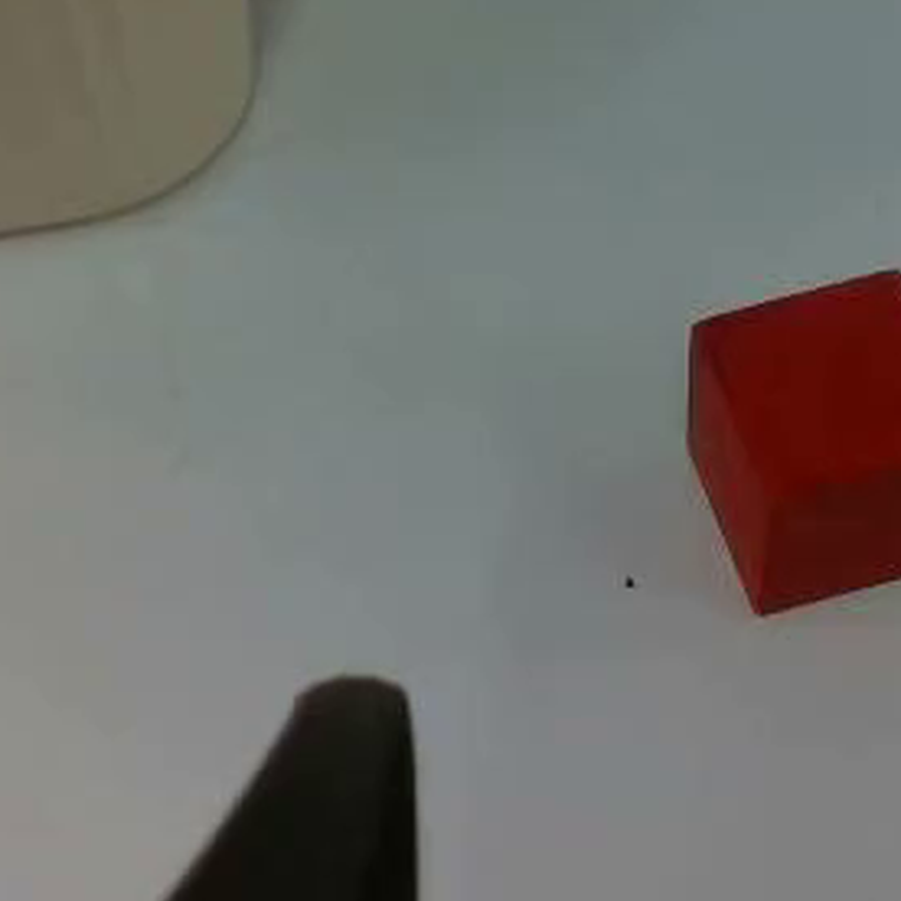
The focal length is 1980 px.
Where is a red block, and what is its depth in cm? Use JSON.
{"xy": [840, 442], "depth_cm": 39.4}
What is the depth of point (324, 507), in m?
0.453
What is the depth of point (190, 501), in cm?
45.7
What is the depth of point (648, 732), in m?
0.411
